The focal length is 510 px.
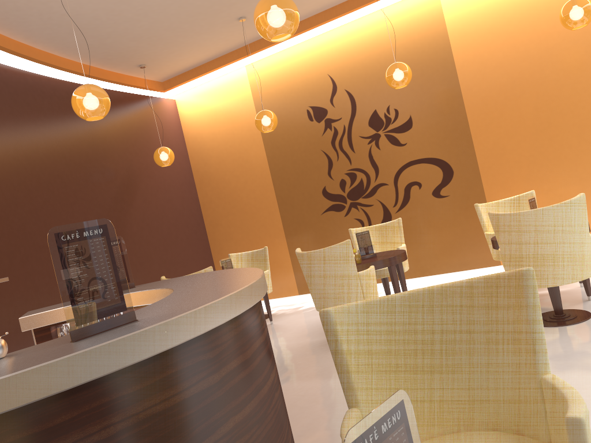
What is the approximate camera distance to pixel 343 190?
7.66 metres

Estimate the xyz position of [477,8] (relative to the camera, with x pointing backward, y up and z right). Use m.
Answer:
(-6.52, 2.72, 2.32)

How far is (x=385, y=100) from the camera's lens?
720 cm

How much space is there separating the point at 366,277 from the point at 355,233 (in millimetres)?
1026

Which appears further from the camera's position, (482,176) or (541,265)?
(482,176)

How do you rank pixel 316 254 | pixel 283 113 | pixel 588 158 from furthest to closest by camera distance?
pixel 283 113 → pixel 588 158 → pixel 316 254

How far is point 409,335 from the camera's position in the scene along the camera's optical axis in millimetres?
1887

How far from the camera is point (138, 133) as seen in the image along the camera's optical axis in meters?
7.93

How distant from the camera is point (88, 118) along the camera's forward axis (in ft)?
14.0

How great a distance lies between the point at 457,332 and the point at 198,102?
7.59 metres

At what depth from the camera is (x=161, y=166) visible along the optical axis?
7537 millimetres

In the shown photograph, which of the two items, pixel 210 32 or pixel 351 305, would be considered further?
pixel 210 32

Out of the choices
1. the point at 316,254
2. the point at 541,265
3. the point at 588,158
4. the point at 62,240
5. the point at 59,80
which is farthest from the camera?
the point at 59,80

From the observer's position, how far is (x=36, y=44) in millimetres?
5993

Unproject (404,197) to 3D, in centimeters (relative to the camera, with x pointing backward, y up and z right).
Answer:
(-724, 34, 154)

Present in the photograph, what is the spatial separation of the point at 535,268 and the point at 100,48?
18.5 ft

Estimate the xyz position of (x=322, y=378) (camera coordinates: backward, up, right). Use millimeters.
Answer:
(-4206, -1292, 225)

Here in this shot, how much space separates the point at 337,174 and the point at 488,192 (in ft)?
7.08

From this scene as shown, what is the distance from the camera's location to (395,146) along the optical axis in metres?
7.22

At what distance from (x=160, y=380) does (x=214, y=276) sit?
4.81ft

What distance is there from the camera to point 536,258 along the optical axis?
159 inches

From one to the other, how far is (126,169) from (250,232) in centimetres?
221

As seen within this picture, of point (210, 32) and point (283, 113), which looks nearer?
point (210, 32)
